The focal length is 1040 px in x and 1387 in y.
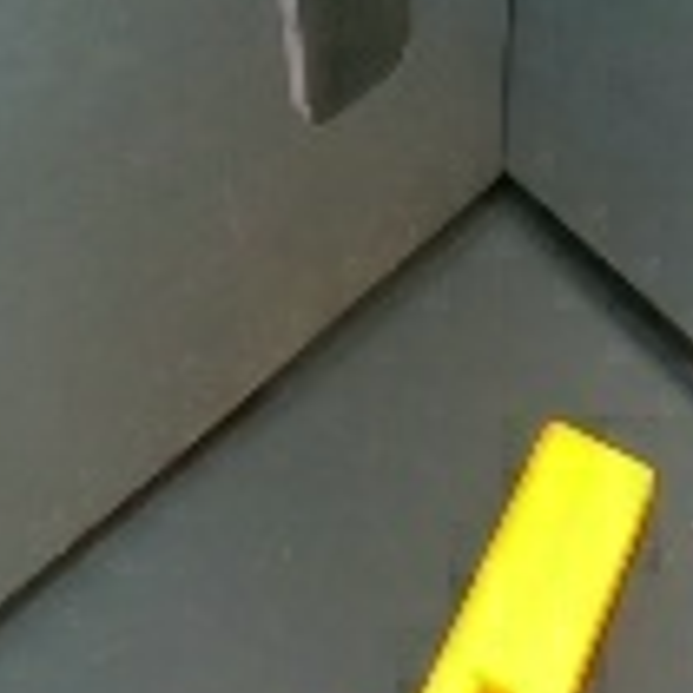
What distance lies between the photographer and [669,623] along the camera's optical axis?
1.018 ft

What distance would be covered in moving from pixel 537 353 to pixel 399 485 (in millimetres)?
66

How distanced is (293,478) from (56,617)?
0.08m

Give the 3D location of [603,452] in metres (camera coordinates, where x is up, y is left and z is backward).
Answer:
(-0.026, -0.084, -0.328)

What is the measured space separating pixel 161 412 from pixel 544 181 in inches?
6.23

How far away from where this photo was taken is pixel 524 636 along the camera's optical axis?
29.8 cm

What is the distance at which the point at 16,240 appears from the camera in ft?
1.10

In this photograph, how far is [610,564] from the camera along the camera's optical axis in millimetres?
306

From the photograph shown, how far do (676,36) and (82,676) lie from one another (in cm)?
26.1

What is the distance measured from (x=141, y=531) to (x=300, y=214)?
0.10m

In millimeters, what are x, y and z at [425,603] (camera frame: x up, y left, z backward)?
(-61, -25, -324)

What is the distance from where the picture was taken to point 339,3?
0.536 ft

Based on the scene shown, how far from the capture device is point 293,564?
336 mm

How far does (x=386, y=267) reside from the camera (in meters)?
0.39

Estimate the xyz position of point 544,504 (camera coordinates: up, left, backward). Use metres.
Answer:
(-0.038, -0.063, -0.320)

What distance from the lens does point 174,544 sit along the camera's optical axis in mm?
345

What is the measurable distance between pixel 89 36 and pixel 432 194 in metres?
0.13

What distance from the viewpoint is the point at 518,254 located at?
400mm
